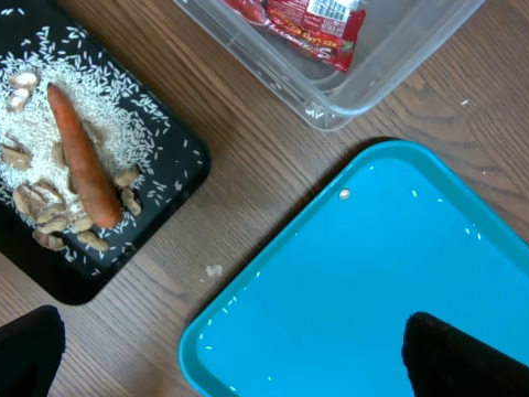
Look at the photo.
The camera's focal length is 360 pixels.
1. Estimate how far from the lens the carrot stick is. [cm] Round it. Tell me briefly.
The range from the camera to the carrot stick is 30 cm.
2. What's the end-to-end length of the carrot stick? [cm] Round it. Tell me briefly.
The object referred to as the carrot stick is roughly 13 cm long.
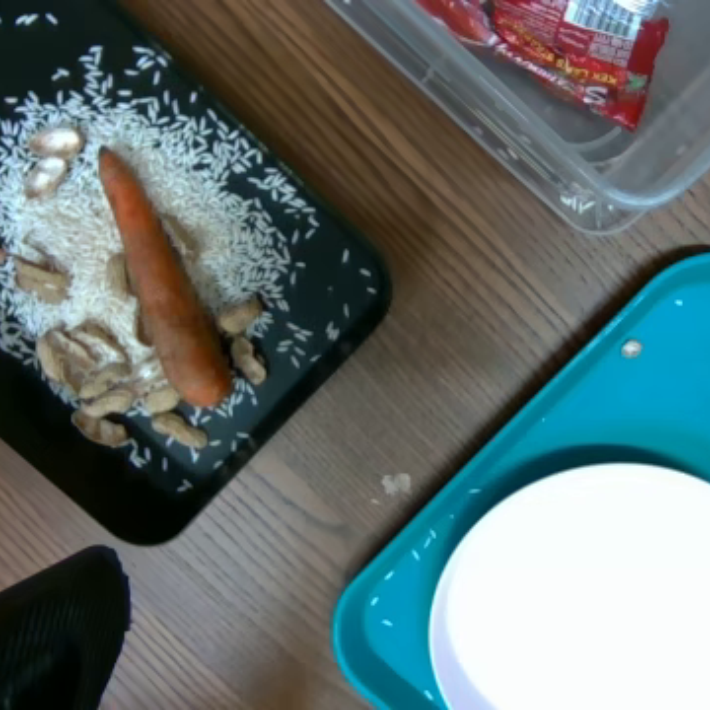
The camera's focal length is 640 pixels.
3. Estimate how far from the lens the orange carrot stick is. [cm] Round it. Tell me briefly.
The range from the camera to the orange carrot stick is 30 cm.
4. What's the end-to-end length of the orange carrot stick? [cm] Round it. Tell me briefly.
The object referred to as the orange carrot stick is roughly 13 cm long.
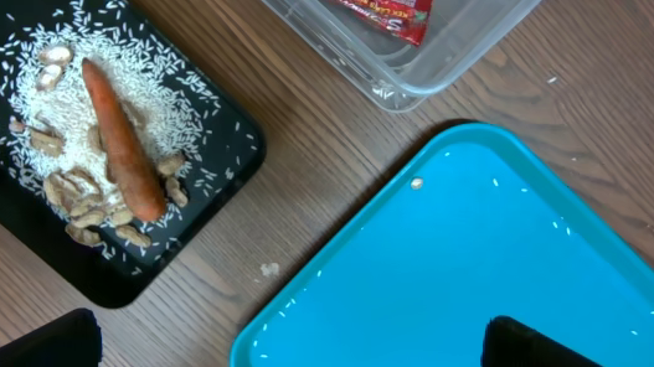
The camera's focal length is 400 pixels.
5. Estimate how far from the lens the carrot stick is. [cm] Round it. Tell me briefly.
The range from the camera to the carrot stick is 30 cm.
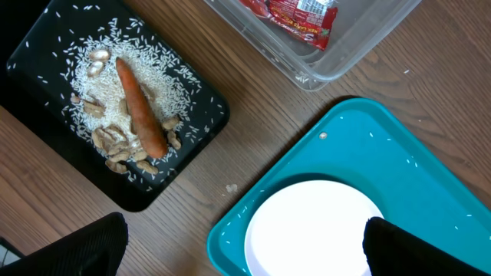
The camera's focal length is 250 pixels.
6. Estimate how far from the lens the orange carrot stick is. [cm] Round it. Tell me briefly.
The range from the camera to the orange carrot stick is 30 cm.
